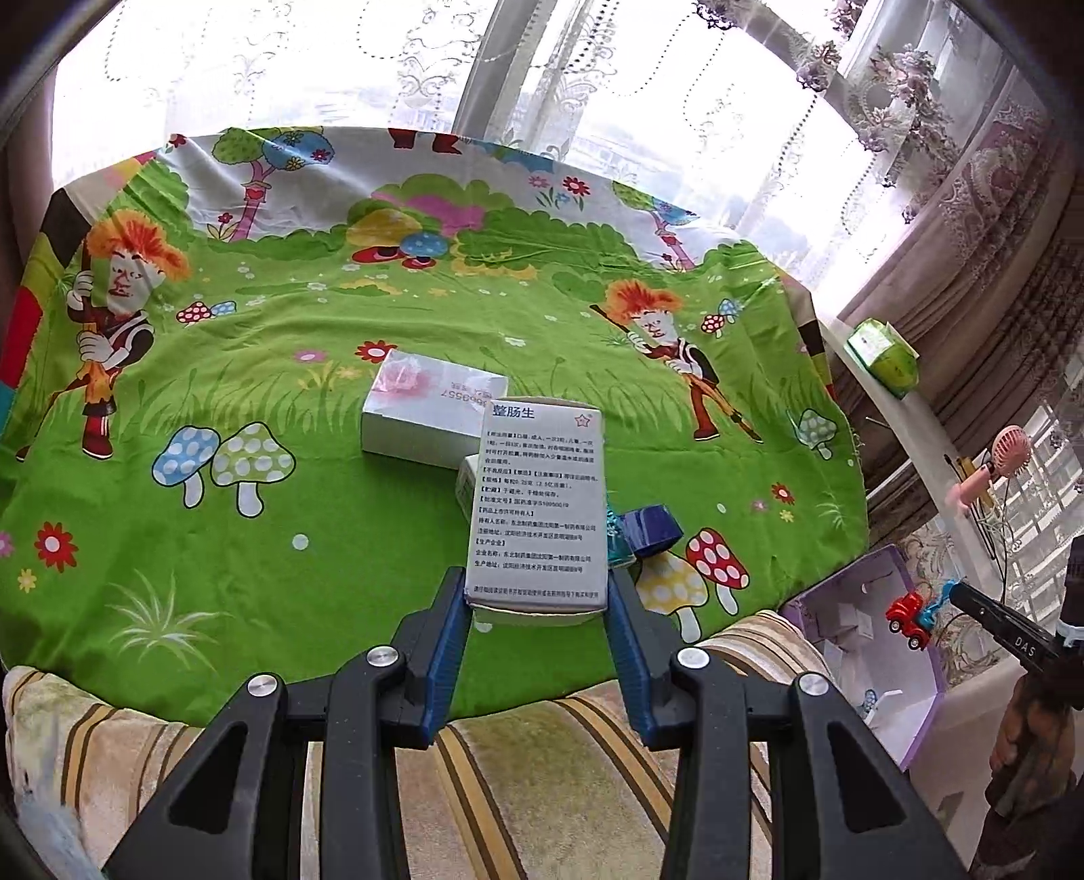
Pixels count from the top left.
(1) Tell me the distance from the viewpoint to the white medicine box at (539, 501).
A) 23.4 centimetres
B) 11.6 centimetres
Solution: B
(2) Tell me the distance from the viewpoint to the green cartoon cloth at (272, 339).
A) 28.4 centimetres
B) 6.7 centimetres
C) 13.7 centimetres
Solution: A
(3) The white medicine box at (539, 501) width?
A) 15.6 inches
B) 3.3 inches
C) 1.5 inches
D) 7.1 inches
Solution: C
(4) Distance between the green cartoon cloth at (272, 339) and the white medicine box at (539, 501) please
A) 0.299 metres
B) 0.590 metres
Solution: A
